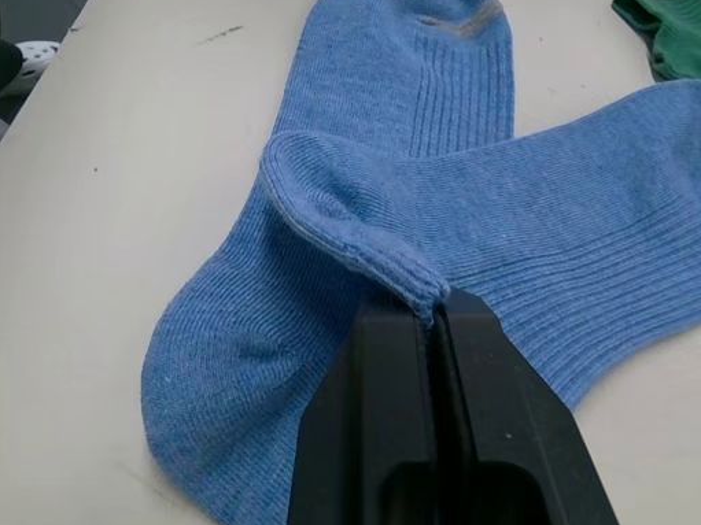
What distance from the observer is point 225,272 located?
11.7 centimetres

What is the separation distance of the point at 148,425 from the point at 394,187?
3.12 inches

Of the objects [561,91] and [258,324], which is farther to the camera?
[561,91]

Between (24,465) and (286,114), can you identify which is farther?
(286,114)

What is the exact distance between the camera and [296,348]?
111 mm

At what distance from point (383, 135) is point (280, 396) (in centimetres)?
8.5

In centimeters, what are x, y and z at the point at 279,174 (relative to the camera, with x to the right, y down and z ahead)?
(-1.6, -1.9, 11.9)

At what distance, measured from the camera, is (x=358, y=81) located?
17.1cm

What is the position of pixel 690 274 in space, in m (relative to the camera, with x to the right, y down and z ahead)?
(0.099, 0.004, 0.152)

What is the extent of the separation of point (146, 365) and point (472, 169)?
102 mm

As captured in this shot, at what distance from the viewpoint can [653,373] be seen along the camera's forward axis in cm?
14.8

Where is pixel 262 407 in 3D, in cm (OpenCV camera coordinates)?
(-1.7, 2.8, 10.5)

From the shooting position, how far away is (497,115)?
6.94 inches

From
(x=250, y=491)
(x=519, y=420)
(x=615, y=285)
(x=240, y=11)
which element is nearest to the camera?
(x=519, y=420)

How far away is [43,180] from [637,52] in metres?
0.252

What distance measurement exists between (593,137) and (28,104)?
0.174 metres

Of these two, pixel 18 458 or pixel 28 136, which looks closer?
pixel 18 458

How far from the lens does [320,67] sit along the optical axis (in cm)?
17.5

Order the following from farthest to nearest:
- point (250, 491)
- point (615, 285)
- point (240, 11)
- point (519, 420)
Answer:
point (240, 11) → point (615, 285) → point (250, 491) → point (519, 420)

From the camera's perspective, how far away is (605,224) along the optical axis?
0.154m

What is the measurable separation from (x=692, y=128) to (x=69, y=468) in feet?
0.685

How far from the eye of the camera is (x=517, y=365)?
0.231ft

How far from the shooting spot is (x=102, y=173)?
14.7 centimetres
